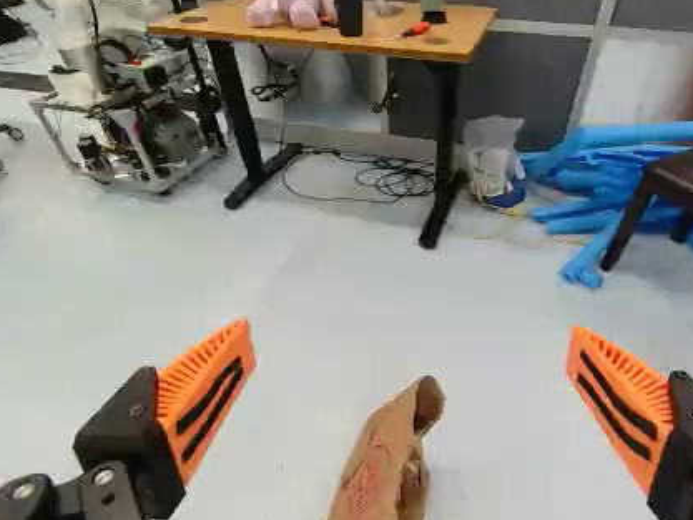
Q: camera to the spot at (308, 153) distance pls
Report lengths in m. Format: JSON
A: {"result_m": 2.10}
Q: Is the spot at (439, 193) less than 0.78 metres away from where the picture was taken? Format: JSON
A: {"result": false}
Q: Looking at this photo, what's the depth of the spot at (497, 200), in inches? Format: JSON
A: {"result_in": 62}
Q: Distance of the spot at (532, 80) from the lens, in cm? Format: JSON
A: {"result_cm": 148}
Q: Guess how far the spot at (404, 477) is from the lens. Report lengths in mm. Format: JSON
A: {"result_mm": 683}
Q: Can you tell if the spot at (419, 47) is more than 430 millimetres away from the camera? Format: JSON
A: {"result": true}
